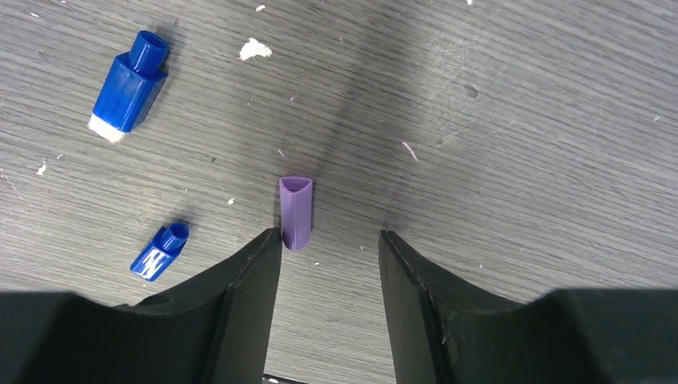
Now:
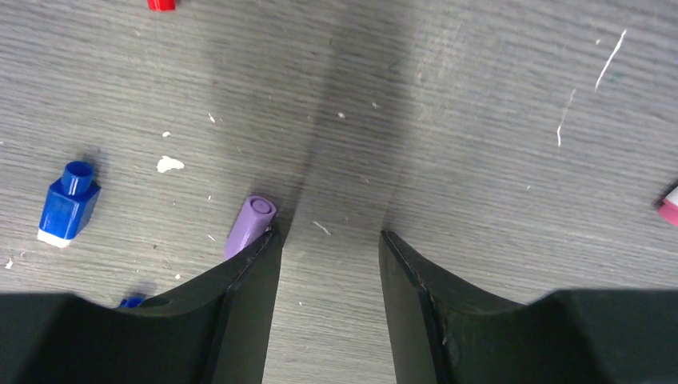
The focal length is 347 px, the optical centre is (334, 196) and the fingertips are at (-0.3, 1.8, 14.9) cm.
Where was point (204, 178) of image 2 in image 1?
[291, 71]
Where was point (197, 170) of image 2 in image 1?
[285, 60]
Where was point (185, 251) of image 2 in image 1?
[246, 169]
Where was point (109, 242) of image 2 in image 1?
[162, 150]
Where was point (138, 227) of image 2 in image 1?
[200, 132]
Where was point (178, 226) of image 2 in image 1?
[247, 134]
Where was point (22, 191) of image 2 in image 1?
[75, 72]
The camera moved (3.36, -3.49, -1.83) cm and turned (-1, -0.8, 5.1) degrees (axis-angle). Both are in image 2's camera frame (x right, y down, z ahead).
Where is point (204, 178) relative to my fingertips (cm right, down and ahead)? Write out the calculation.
Same point in image 1: (291, 71)
Lens distortion: small
Corrected for the turn = (291, 71) rotated by (1, 0.8, -5.1) degrees = (284, 68)
Parallax in y = 68 - 178 = -110 px
Pixels from centre = 68 - 196 = -128 px
Depth = (focal length * move down - pixels from centre * move ahead) / parallax = (347 * (-3.49) - (-128) * (-1.83)) / (-110) = (-1211.03 - 234.24) / (-110) = -1445.27 / (-110) = 13.1 cm
Right of the camera = (x - centre x) * depth / focal length = (204 - 334) * 13.1 / 347 = -4.9 cm
Down from the camera = (y - centre y) * depth / focal length = (178 - 196) * 13.1 / 347 = -0.7 cm
Offset = (right, down, depth) - fingertips = (-4.9, -0.7, 13.1) - (-0.3, 1.8, 14.9) = (-4.6, -2.5, -1.8) cm
Would closing now pinch that exact spot? no
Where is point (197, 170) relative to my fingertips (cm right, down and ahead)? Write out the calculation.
Same point in image 1: (285, 60)
Lens distortion: small
Corrected for the turn = (285, 60) rotated by (1, 0.8, -5.1) degrees = (277, 58)
Parallax in y = 58 - 170 = -112 px
Pixels from centre = 58 - 196 = -138 px
Depth = (focal length * move down - pixels from centre * move ahead) / parallax = (347 * (-3.49) - (-138) * (-1.83)) / (-112) = (-1211.03 - 252.54) / (-112) = -1463.57 / (-112) = 13.1 cm
Right of the camera = (x - centre x) * depth / focal length = (197 - 334) * 13.1 / 347 = -5.2 cm
Down from the camera = (y - centre y) * depth / focal length = (170 - 196) * 13.1 / 347 = -1.0 cm
Offset = (right, down, depth) - fingertips = (-5.2, -1.0, 13.1) - (-0.3, 1.8, 14.9) = (-4.9, -2.8, -1.8) cm
Would closing now pinch that exact spot? no
